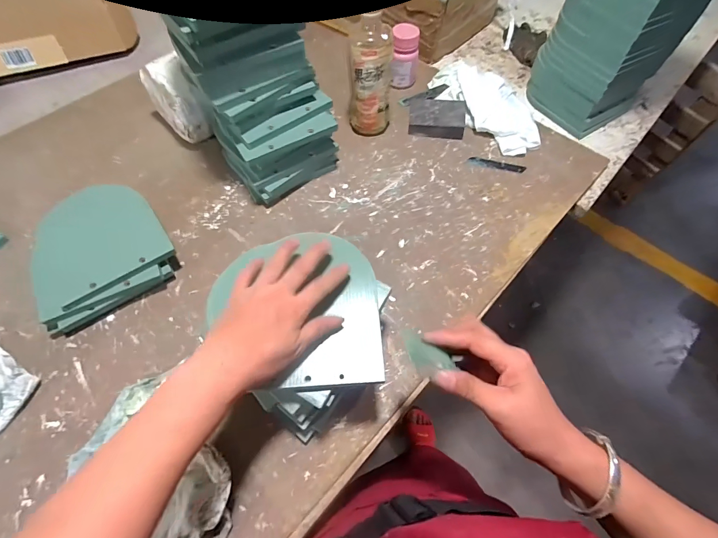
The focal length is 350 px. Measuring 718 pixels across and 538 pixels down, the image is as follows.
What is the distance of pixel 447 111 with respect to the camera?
0.64 metres

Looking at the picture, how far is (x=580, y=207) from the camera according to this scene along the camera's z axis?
59.6 centimetres

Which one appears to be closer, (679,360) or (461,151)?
(461,151)

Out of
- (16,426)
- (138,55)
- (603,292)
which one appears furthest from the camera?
(603,292)

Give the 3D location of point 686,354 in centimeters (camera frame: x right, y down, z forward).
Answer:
(122.9, 32.3, 131.5)

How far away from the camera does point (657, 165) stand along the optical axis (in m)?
1.48

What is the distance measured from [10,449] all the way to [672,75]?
131.6cm

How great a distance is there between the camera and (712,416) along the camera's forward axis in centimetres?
120.8

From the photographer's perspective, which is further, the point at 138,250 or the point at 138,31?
the point at 138,31

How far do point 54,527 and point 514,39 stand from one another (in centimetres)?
106.9

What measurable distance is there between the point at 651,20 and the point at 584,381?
44.63 inches

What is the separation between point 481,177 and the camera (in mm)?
609

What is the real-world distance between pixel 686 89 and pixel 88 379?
1.85 meters

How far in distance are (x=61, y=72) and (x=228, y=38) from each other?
0.56 metres

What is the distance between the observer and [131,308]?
1.597 feet

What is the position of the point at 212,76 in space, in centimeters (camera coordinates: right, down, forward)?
(-18.4, -24.1, 43.9)

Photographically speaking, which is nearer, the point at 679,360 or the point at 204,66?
the point at 204,66

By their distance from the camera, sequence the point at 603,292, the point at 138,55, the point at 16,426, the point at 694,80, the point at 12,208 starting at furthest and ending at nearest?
the point at 603,292
the point at 694,80
the point at 138,55
the point at 12,208
the point at 16,426

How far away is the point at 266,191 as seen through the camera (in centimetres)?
54.4

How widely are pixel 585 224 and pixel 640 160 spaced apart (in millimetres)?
324

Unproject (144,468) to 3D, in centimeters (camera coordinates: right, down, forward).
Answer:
(-13.1, 12.2, 21.3)

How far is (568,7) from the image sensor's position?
605mm

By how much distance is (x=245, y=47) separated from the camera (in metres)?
0.44
